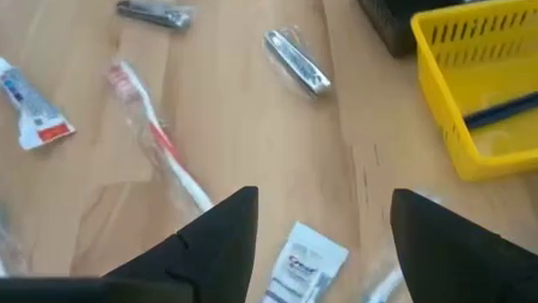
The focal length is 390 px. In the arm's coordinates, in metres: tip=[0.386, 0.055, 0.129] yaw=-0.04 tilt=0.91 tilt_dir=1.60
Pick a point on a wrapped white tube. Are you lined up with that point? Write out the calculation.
Wrapped white tube: pixel (298, 268)
Spot straight below the gripper: (335, 292)
Offset right in the picture ≈ -0.021 m
Offset up in the picture ≈ 0.011 m
Picture right, in the arm's axes = (cos(yaw), sin(yaw)) = (cos(-0.04), sin(-0.04)) = (0.999, -0.040)
Picture up, in the arm's axes = (-sin(yaw), cos(yaw)) = (0.040, 0.999)
Move = offset right × picture right + offset up × picture up = -0.021 × (0.999, -0.040) + 0.011 × (0.040, 0.999) = (-0.021, 0.012) m
Goal = tip + move = (0.386, 0.055) + (-0.021, 0.012) = (0.365, 0.067) m
Distance to move = √((-0.021)² + 0.012²) = 0.024 m
Lined up (within 0.02 m)? 0.024 ≥ 0.02, so no
